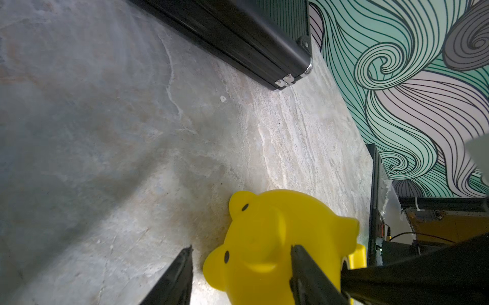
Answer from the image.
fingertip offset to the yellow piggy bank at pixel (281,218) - Right: 1.0 in, then up: 0.1 in, then forward: 0.8 in
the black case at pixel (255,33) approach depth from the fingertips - 5.6 in
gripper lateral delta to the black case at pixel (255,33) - Right: 0.6 in
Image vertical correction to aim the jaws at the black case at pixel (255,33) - Up
